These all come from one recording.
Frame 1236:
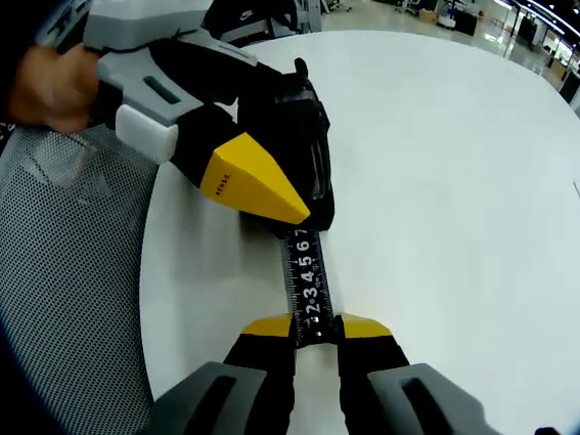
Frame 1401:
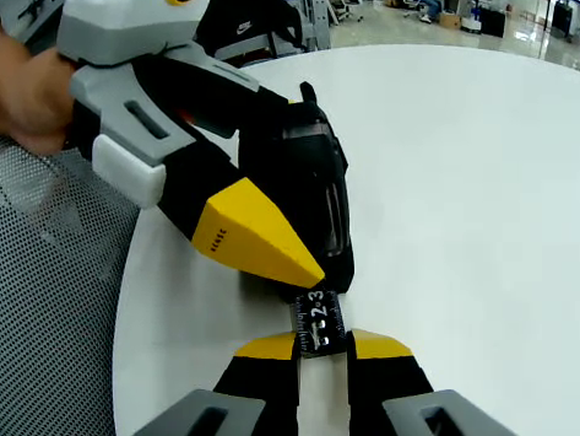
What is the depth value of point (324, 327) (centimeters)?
About 11.1cm from the camera.
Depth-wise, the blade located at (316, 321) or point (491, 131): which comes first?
The blade located at (316, 321) is the nearer one.
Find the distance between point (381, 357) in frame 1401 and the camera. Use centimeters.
7.9cm or so.
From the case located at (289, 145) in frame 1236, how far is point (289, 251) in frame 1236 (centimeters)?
roughly 5.9cm
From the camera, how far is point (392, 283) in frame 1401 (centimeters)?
Roughly 14.0cm.
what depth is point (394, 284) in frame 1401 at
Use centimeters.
Depth: 13.9cm.
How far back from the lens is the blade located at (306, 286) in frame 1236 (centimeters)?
I'd estimate 11.6cm.
